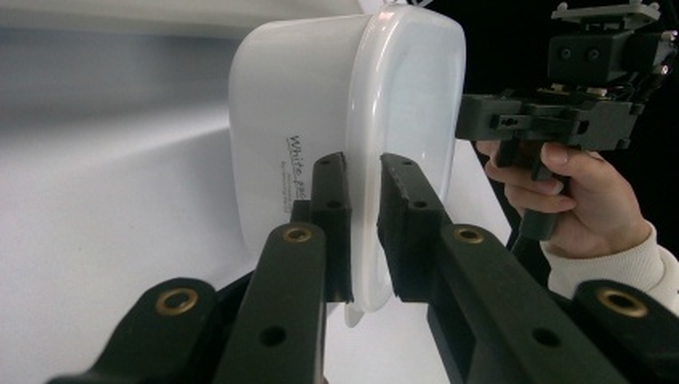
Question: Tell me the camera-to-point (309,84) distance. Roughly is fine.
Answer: around 124 millimetres

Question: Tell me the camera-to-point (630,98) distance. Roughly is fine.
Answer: around 234 millimetres

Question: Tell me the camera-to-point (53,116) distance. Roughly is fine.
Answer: around 136 millimetres

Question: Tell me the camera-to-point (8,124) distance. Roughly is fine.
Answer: around 125 millimetres

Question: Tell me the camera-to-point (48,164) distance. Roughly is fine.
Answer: around 130 millimetres

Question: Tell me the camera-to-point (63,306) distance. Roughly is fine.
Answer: around 120 millimetres

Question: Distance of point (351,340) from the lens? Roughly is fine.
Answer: around 215 millimetres

